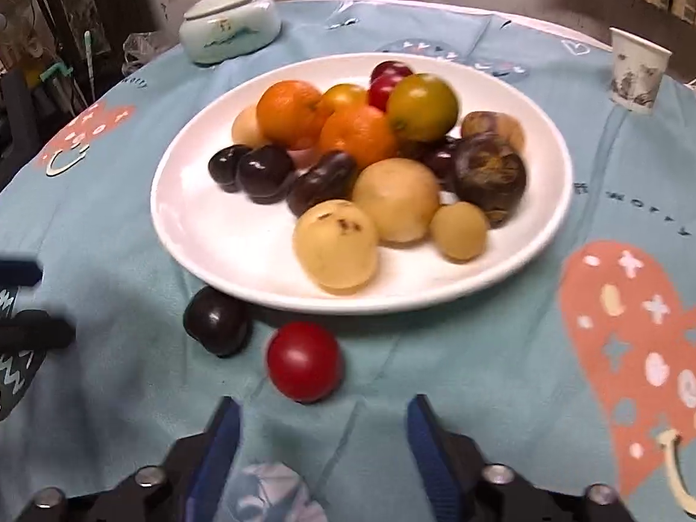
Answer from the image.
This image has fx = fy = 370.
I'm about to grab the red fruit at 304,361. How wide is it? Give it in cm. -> Maybe 3.1 centimeters.
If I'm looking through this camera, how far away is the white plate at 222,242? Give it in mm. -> About 198 millimeters from the camera.
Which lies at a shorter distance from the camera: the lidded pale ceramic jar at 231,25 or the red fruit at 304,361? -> Pretty sure it's the red fruit.
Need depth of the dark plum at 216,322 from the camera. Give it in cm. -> Looks like 15.9 centimeters.
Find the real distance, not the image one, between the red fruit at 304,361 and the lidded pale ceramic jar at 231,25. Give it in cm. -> My estimate is 42.2 centimeters.
